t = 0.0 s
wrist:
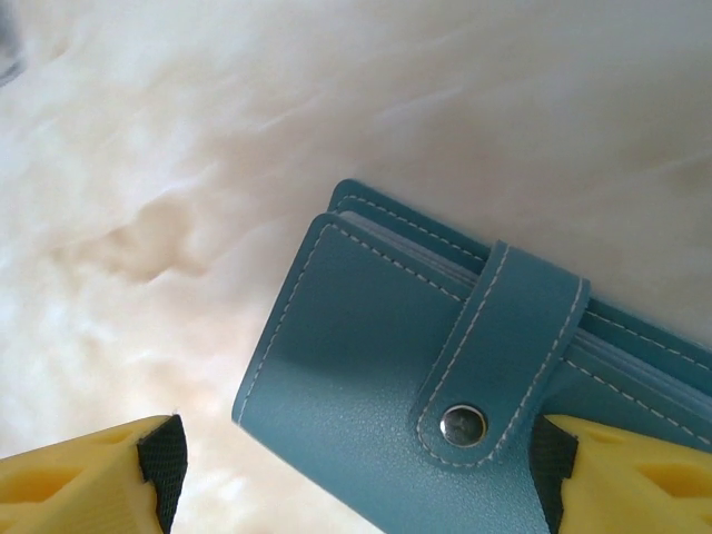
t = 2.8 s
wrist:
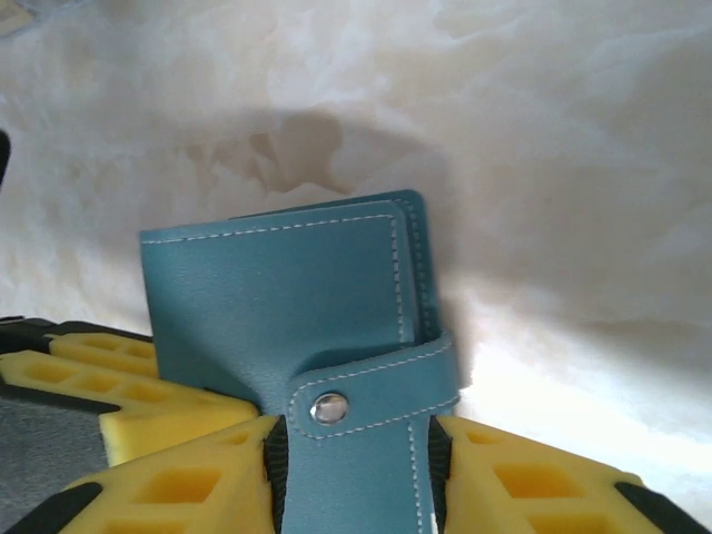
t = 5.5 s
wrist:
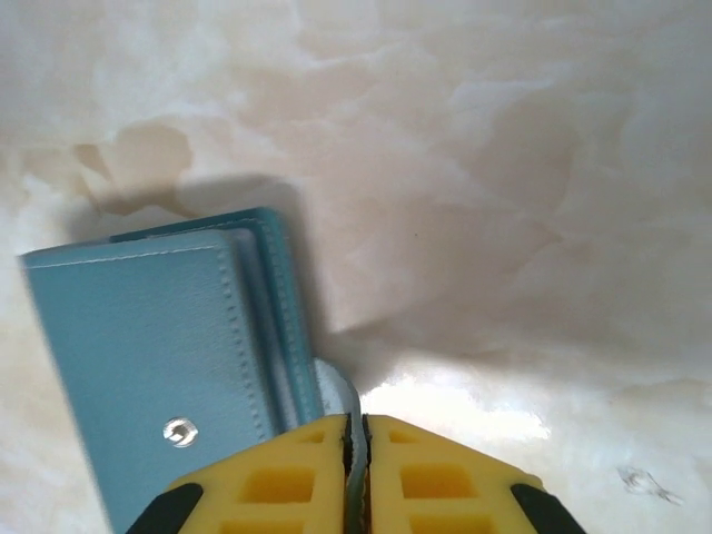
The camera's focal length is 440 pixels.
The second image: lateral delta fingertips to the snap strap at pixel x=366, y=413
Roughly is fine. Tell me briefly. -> 2 mm to the right, more or less.
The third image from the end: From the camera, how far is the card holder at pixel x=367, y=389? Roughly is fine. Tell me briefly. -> Looks like 98 mm.
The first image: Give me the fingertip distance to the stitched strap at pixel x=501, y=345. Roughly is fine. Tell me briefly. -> It's 36 mm.
